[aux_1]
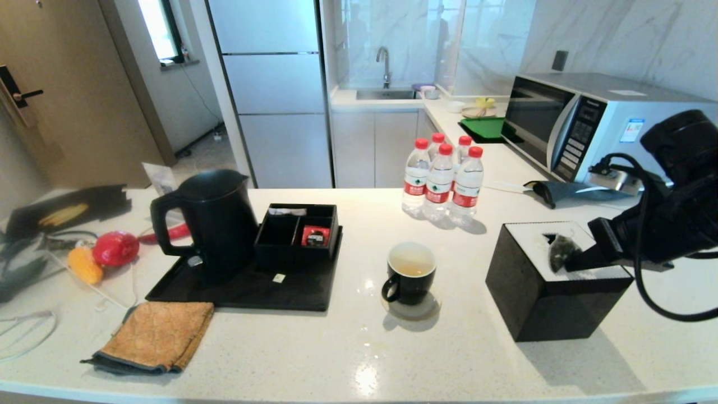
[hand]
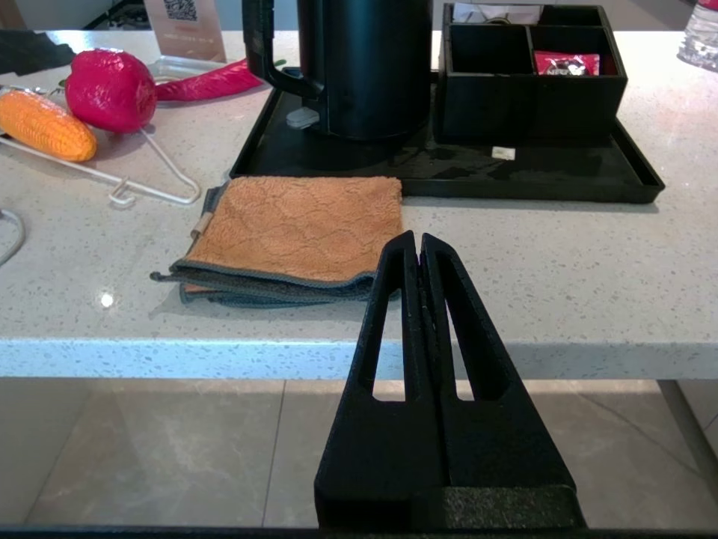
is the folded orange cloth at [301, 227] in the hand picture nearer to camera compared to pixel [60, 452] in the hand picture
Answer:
yes
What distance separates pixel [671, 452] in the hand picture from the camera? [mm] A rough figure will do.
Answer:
about 1145mm
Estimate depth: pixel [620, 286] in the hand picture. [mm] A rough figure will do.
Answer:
about 326mm
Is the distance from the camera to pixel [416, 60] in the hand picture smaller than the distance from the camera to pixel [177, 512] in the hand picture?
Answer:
yes
